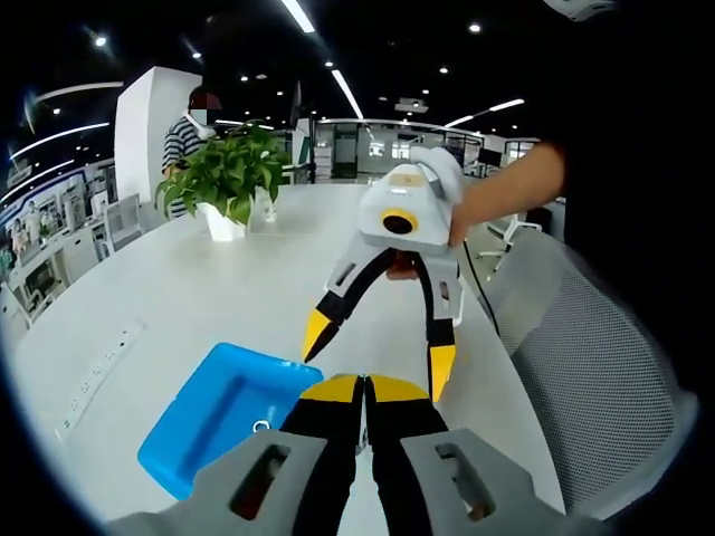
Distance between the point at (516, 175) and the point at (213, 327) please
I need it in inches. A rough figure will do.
Approximately 19 in.
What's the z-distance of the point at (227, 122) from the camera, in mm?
Close to 3882 mm.
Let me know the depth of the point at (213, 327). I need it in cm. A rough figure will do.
Its depth is about 30 cm.
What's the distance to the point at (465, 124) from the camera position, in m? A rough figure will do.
Depth: 4.90 m.
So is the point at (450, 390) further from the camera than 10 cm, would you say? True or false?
true
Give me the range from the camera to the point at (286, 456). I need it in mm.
About 48 mm.
